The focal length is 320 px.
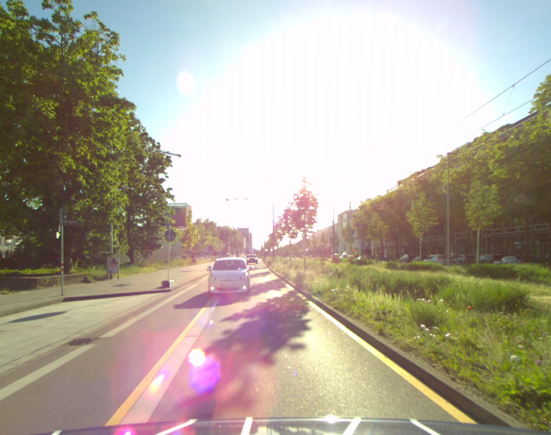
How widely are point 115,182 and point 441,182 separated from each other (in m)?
46.8

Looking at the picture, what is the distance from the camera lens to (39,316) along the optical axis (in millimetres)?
8488

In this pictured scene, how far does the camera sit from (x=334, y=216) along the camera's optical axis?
180 ft

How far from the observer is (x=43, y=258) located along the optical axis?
75.0 feet

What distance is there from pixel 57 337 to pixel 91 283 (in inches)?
401

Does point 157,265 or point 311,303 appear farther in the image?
point 157,265

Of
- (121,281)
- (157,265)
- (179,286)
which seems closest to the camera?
(179,286)

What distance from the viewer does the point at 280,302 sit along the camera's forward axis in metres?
10.7

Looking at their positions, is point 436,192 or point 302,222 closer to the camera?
point 302,222

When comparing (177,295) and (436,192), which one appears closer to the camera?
(177,295)

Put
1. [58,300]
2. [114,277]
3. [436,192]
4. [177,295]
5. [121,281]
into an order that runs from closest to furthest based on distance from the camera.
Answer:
[58,300] → [177,295] → [121,281] → [114,277] → [436,192]

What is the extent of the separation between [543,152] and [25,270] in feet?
120

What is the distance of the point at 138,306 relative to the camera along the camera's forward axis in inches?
417

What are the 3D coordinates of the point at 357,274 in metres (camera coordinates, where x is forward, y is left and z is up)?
(13.61, -3.37, -2.46)

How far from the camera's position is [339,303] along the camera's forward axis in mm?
8645

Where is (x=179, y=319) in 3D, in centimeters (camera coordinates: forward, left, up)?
(825, 265, -278)

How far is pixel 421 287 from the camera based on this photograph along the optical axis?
392 inches

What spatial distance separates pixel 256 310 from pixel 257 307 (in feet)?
3.09

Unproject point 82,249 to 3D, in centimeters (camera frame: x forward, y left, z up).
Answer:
(1641, 1052, -173)

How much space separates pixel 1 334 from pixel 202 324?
455 centimetres

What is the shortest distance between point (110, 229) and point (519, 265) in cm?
2270

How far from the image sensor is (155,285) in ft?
53.8

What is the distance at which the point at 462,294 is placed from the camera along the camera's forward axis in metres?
8.59
